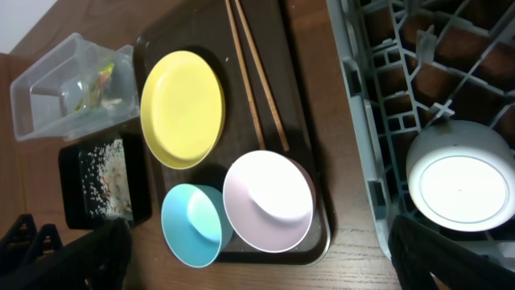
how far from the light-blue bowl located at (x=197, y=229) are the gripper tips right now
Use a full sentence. Measured from the fingertips, the light-blue bowl is 35.8 centimetres away.
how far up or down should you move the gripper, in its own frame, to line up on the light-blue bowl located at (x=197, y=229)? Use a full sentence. In the gripper's frame, the vertical correction needed to align with the light-blue bowl located at (x=197, y=229) is 23.1 centimetres down.
